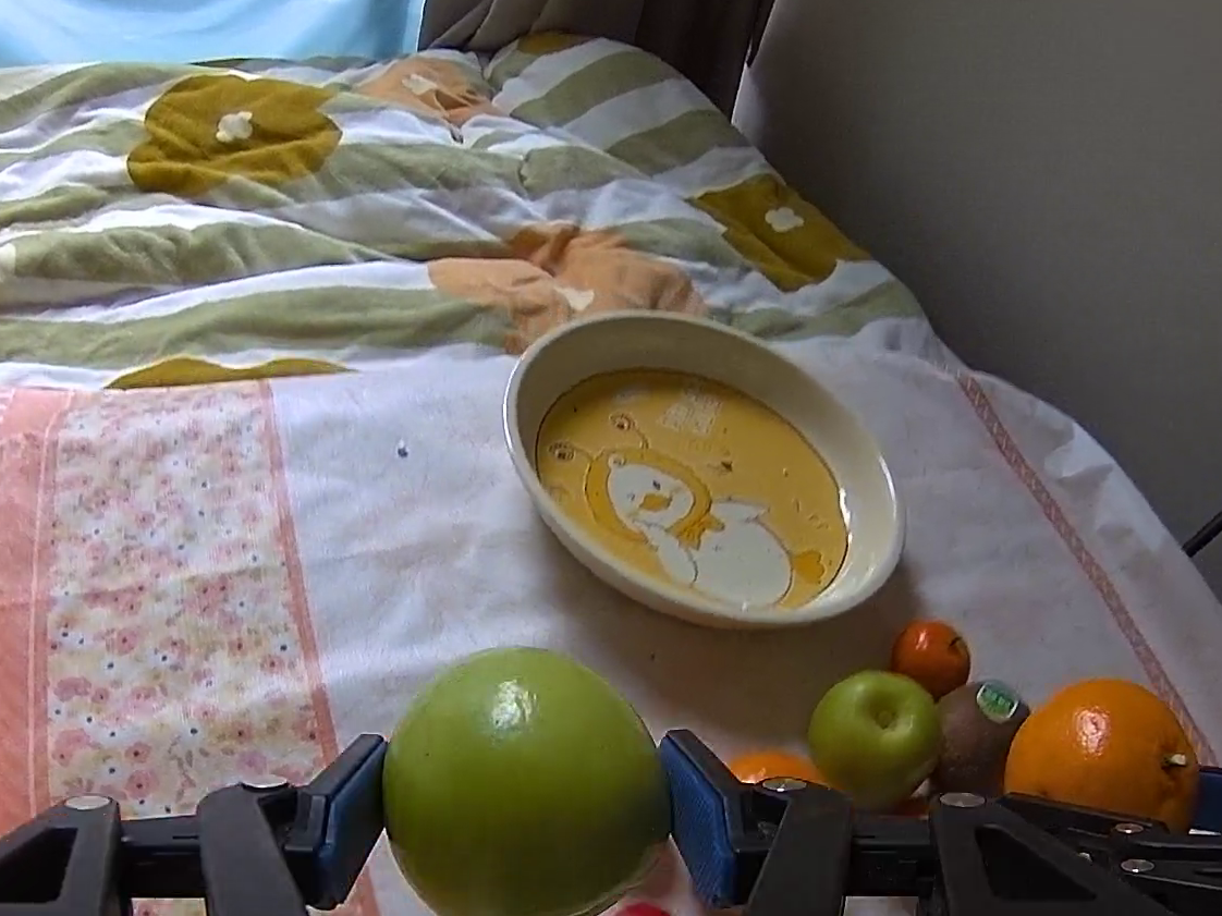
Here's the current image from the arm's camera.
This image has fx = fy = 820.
Now find how far the large green apple at x=524, y=791 is from the table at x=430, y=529. Around 23.6 cm.
Tell me how wide the large green apple is. Around 4.8 cm.
Need the farther of the table and the large green apple from the camera. The table.
